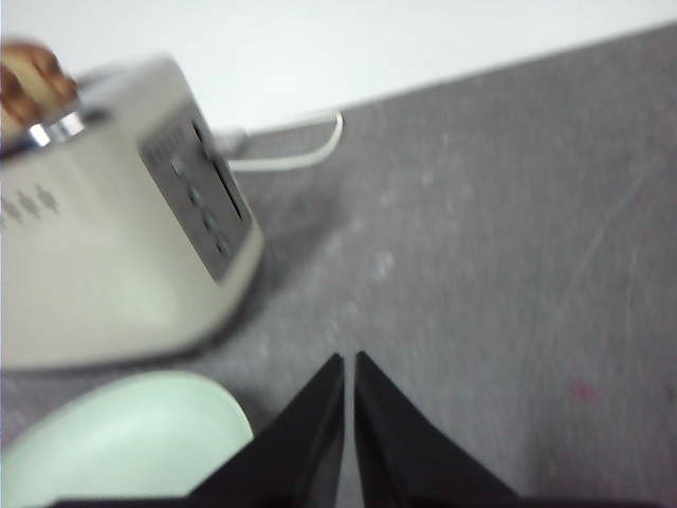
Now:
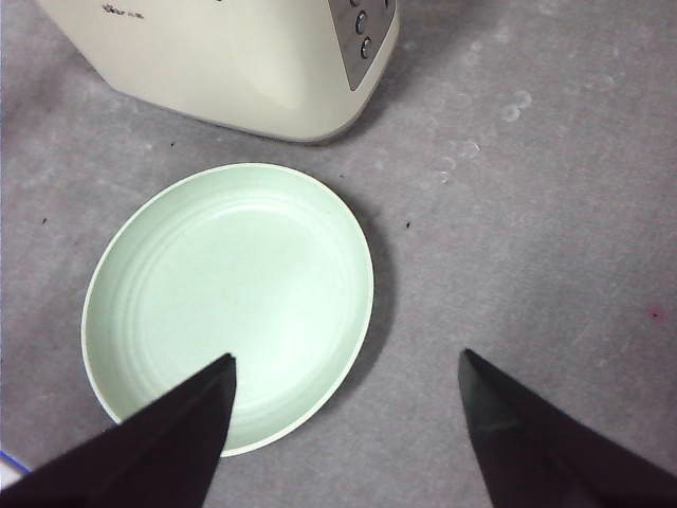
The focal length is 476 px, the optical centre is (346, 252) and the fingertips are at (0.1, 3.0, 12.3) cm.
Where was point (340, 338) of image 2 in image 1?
out of view
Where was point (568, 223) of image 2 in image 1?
[459, 340]
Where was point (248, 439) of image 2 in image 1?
out of view
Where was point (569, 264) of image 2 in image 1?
[474, 375]
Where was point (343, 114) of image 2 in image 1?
[213, 308]
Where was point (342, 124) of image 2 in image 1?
[213, 317]
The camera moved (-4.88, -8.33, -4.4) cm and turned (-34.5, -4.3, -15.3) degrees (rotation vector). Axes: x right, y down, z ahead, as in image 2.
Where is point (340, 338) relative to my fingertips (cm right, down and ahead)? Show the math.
Match in image 1: out of view, so can't triangulate
Depth ≈ 30.9 cm
Right of the camera = (x − centre x) × depth ÷ focal length = (340 − 346) × 30.9 ÷ 476 = -0.4 cm
Down from the camera = (y − centre y) × depth ÷ focal length = (338 − 252) × 30.9 ÷ 476 = 5.6 cm
Offset = (right, down, depth) − fingertips = (-0.4, 5.6, 30.9) − (0.1, 3.0, 12.3) = (-0.5, 2.6, 18.6) cm
Between the fingers? no
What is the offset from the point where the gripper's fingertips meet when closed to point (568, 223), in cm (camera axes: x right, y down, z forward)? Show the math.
Match in image 1: (459, 340)
Lens distortion: small
Without the rotation = (459, 340) rotated by (34.5, 4.3, 15.3) degrees = (517, 78)
Parallax in y = 78 − 223 = -145 px
Pixels from centre = 78 − 252 = -174 px
Depth = (focal length × move down − pixels from centre × move ahead) ÷ parallax = (476 × (-8.33) − (-174) × (-4.4)) ÷ (-145) = (-3965.08 − 765.6) ÷ (-145) = -4730.68 ÷ (-145) = 32.6 cm
Right of the camera ≈ 15.1 cm
Down from the camera ≈ -2.0 cm
Offset = (right, down, depth) − fingertips = (15.1, -2.0, 32.6) − (0.1, 3.0, 12.3) = (15.0, -5.0, 20.3) cm
Between the fingers? no
